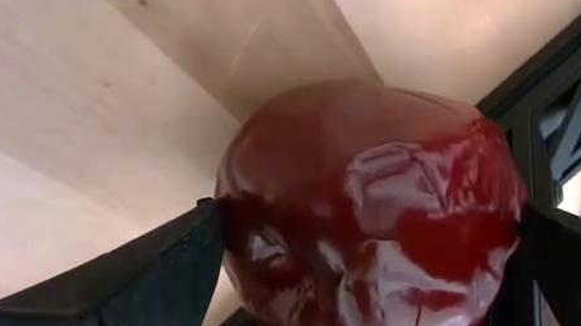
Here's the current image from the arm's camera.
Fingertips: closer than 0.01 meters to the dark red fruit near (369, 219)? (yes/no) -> no
